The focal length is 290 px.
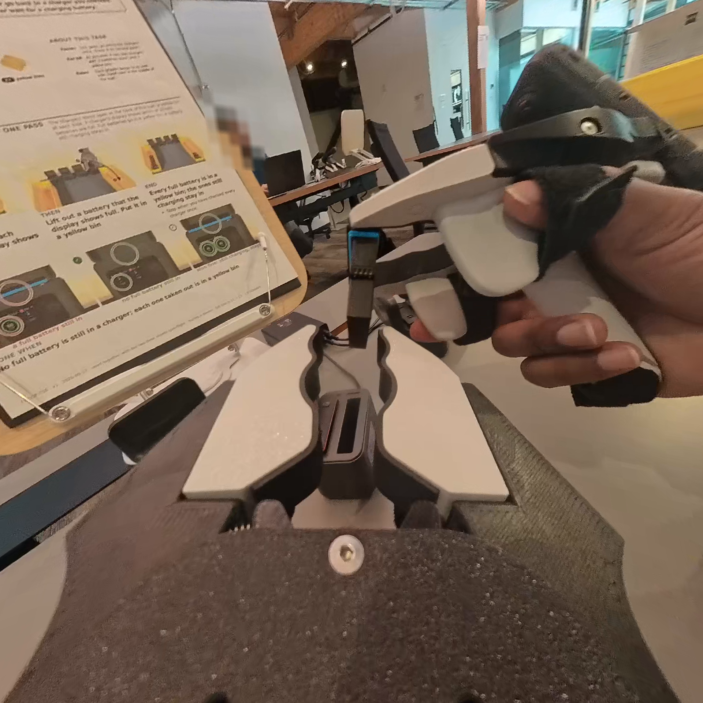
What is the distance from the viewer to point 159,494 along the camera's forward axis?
0.061 m

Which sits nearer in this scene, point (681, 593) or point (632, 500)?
point (681, 593)

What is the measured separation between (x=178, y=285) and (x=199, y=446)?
28.3cm

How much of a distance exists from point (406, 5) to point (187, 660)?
7.636m

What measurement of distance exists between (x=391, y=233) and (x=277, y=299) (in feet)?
13.922

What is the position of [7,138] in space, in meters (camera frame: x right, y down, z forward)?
(-0.298, -0.184, 0.255)

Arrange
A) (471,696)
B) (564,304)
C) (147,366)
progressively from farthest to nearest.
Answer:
(147,366)
(564,304)
(471,696)

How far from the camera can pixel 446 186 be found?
108mm

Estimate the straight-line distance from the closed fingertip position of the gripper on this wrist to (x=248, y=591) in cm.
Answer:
11.0

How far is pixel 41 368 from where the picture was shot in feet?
0.821

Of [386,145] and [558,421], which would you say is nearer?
[558,421]

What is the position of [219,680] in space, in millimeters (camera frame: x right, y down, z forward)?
(-17, 41, 37)

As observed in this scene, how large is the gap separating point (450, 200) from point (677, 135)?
13.1 centimetres

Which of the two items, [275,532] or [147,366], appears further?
[147,366]

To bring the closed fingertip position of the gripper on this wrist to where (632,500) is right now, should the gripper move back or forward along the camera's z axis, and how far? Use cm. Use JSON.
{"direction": "forward", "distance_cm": 3.9}

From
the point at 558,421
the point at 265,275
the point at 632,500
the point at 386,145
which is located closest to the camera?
the point at 632,500

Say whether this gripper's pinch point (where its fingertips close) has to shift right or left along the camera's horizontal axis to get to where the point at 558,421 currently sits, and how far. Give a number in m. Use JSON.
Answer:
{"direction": "right", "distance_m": 0.169}

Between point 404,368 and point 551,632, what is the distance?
6.8 centimetres

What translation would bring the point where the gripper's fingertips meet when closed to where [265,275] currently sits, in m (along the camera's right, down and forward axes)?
(-0.098, -0.078, 0.194)

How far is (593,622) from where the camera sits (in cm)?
4.6

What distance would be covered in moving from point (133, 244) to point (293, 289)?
0.160m

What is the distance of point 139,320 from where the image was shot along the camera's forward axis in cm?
28.2

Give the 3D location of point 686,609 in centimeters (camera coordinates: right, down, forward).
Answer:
(16.0, 12.3, 14.1)

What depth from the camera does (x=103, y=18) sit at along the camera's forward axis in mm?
297

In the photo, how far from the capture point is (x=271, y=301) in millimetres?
342

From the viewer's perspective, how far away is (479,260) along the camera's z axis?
0.113 meters

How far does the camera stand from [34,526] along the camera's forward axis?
0.291m
